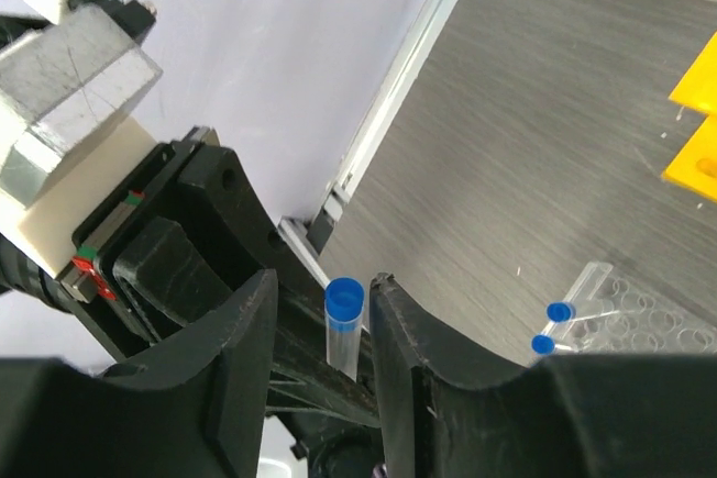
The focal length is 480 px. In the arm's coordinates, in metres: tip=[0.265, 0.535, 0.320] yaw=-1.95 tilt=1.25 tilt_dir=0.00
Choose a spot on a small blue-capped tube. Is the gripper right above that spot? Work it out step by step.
Small blue-capped tube: pixel (343, 290)
Spot straight below the gripper: (630, 298)
Error right in the picture ≈ -0.001 m
Error up in the picture ≈ -0.004 m
Picture right, in the arm's axes = (cos(yaw), sin(yaw)) = (cos(-1.95), sin(-1.95)) = (-0.370, -0.929)
Picture up, in the arm's axes = (-sin(yaw), cos(yaw)) = (0.929, -0.370)
Move = error right × picture right + error up × picture up = -0.001 × (-0.370, -0.929) + (-0.004) × (0.929, -0.370) = (-0.003, 0.002) m
Goal = tip + move = (0.265, 0.535) + (-0.003, 0.002) = (0.262, 0.537) m
Length of the move = √((-0.003)² + 0.002²) = 0.004 m
Lined up (within 0.02 m)? 0.004 < 0.02, so yes
